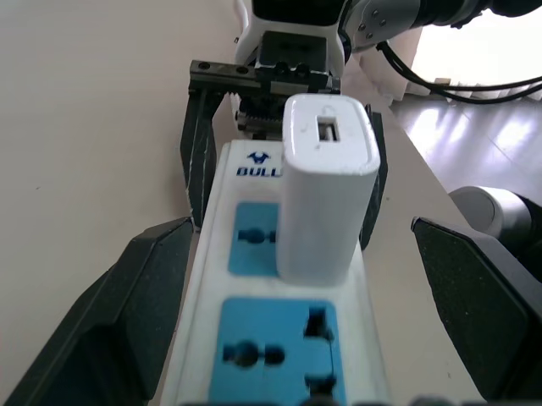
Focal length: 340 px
Operator: Which would the camera see as farther away: the point at column 33, row 374 or the point at column 207, row 260?
Robot: the point at column 207, row 260
Operator: Find the depth of the point at column 320, row 20. Roughly is fine. Don't use digits.
Robot: sixteen centimetres
Operator: Which one's further back, the point at column 268, row 39 or the point at column 350, row 375?
Robot: the point at column 268, row 39
Operator: What distance separates the point at column 350, row 375 from the point at column 320, row 20? Roughly is fine. Don't use digits.
Robot: fifteen centimetres
Operator: I need to know: is the point at column 376, row 151 over 20 centimetres from the camera?
Robot: no
Operator: what depth is the point at column 223, row 238 at
Roughly is fine. Don't use digits.
Robot: twelve centimetres
Operator: I'd like to know the distance between the point at column 376, row 151 and the point at column 223, row 238. Roughly is fine. Don't use digits.
Robot: six centimetres
